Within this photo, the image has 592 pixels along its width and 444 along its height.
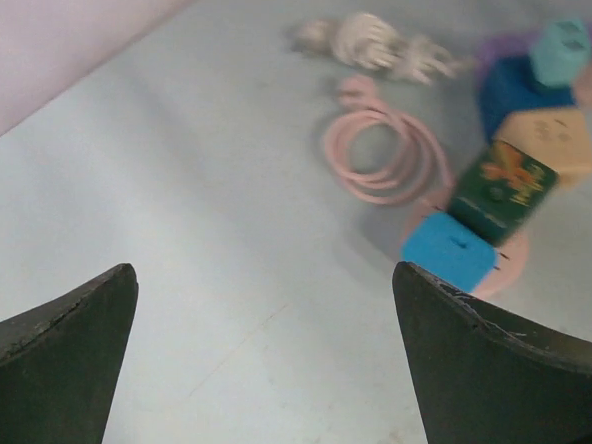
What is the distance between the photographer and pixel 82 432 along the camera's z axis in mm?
103

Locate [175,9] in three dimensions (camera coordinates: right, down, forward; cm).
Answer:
(-15.9, -28.0, 55.4)

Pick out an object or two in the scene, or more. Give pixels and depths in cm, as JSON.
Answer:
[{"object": "light blue plug", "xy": [447, 252], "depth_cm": 35.0}]

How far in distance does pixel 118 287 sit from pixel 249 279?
0.952ft

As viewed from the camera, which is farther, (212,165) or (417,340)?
(212,165)

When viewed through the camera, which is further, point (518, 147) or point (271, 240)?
point (271, 240)

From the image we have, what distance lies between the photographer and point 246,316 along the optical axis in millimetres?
402

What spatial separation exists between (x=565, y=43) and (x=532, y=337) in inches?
13.64

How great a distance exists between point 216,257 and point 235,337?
0.267 feet

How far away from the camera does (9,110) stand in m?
0.501

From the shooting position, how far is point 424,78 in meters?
0.457

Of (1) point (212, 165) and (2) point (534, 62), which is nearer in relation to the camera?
(2) point (534, 62)

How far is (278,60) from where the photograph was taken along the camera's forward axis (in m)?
0.505

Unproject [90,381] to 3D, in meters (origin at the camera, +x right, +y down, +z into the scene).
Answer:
(-0.053, 0.041, 0.107)

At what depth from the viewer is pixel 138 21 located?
53.3 cm

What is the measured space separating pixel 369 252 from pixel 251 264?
0.114 meters

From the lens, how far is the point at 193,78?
0.511m

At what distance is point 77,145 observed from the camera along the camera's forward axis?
0.498m
